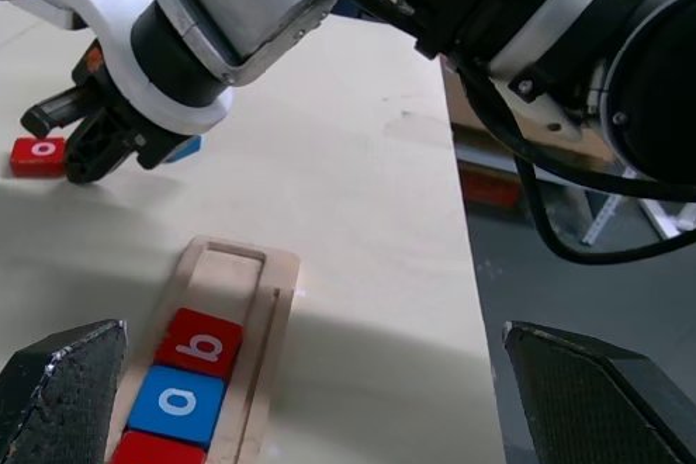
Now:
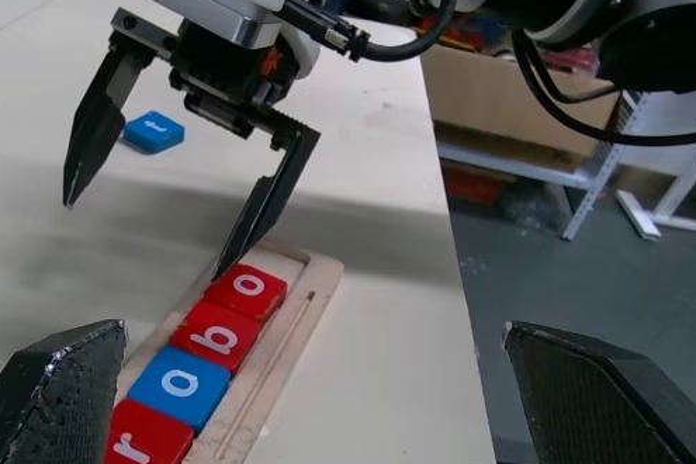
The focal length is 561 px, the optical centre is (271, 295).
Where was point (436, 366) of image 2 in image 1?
[450, 381]
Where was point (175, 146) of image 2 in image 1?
[188, 156]
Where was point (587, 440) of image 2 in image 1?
on the gripper
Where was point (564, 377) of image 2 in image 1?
on the gripper
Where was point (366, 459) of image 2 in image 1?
out of view
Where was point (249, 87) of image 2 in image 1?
moved
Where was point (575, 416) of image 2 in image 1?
on the gripper
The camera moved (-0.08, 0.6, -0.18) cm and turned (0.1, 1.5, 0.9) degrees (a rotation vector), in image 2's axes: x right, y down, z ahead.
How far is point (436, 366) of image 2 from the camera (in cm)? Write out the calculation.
In image 1: (450, 381)
Lens distortion: small
Corrected for the turn = (450, 381) rotated by (-0.1, -1.5, -0.9) degrees = (435, 379)
Disparity in y = 379 − 366 = 13 px
Pixels from centre = 379 − 295 = 84 px
Depth = (focal length × move down − pixels from centre × move ahead) ÷ disparity = (561 × 0.6 − 84 × (-0.18)) ÷ 13 = (336.6 − (-15.12)) ÷ 13 = 351.72 ÷ 13 = 27.1 cm
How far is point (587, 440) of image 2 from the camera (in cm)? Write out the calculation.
In image 1: it moves with the camera, so can't triangulate
Estimated depth ≈ 7.7 cm
